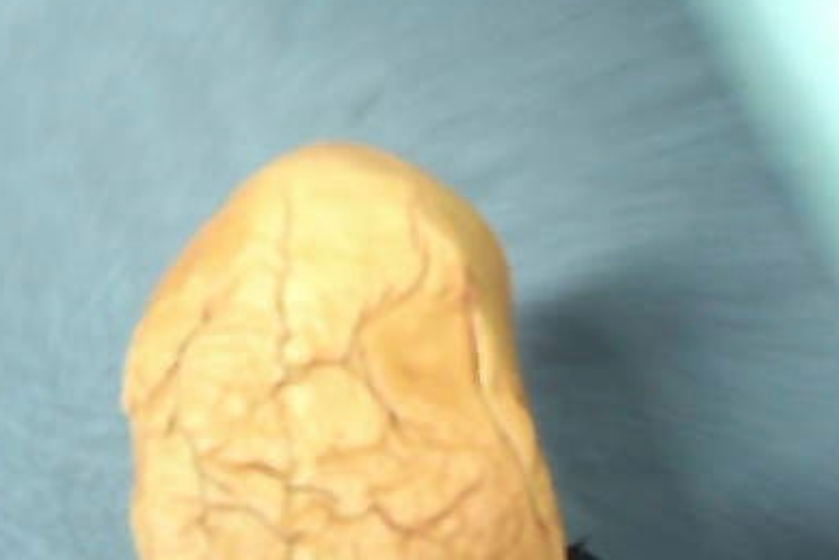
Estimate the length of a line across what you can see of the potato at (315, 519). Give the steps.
True size ≈ 4.3 cm
Opposite edges: (139, 553), (547, 476)
Size in pixels = √((547 - 139)² + (553 - 476)²) = 415 px
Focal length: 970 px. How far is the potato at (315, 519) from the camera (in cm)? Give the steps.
Distance = focal length × true size / size in pixels = 970 × 4.3 / 415 = 10.1 cm
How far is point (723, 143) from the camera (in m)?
0.20
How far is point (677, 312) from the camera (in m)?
0.20
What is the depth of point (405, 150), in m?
0.21
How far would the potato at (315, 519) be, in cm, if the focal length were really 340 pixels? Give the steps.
Distance = focal length × true size / size in pixels = 340 × 4.3 / 415 = 3.5 cm
